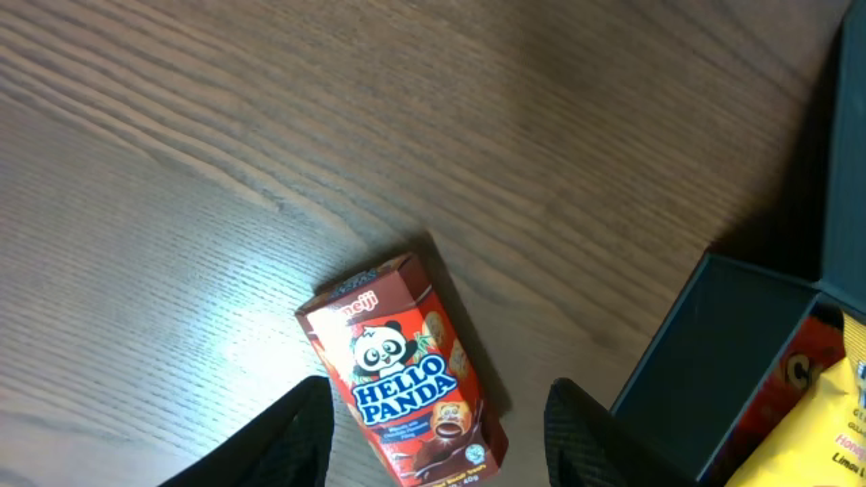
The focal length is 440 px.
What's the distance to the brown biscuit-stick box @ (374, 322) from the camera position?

24.2 centimetres.

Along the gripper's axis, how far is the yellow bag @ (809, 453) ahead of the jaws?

8.5 centimetres.

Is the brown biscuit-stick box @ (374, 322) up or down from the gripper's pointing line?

Down.

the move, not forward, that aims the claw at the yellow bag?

19.5 centimetres right / 12.5 centimetres down.

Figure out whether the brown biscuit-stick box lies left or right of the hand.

Left.

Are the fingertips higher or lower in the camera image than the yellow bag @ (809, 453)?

Higher.

